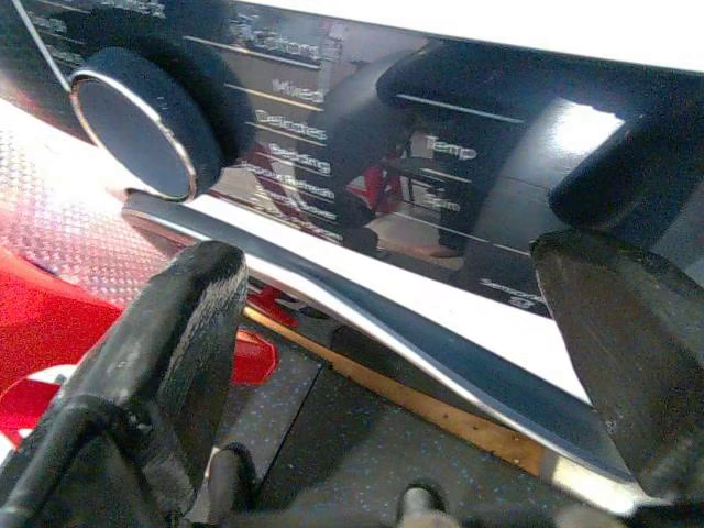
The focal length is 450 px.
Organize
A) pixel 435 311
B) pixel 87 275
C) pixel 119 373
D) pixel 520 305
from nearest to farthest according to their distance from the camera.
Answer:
pixel 119 373, pixel 520 305, pixel 435 311, pixel 87 275

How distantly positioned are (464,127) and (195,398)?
0.078m

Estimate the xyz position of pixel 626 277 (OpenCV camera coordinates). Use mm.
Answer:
(44, 3, 72)

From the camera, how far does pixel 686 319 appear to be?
0.062 metres

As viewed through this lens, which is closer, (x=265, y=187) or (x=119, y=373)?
(x=119, y=373)

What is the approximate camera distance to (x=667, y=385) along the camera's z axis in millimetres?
63

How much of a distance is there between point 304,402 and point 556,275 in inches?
27.00

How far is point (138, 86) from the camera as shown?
0.128 metres

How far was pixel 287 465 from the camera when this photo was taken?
0.698m

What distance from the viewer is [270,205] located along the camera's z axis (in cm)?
17.5

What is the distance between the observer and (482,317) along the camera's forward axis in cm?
16.8

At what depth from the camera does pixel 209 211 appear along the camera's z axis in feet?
0.736

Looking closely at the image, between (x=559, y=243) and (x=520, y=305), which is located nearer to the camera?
(x=559, y=243)

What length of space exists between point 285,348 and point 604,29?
74.3cm

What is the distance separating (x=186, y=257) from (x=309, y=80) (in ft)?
0.186

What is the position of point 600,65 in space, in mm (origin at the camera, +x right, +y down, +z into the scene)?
(44, -34, 78)

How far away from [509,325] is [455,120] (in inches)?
3.49

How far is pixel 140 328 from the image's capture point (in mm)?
63

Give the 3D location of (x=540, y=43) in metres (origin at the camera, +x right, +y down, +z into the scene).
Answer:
(0.034, -0.039, 0.080)

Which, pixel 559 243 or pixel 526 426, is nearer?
pixel 559 243

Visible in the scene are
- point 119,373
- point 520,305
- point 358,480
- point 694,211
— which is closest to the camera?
point 119,373

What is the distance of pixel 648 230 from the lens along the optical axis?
3.90 inches

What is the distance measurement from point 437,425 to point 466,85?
659 millimetres
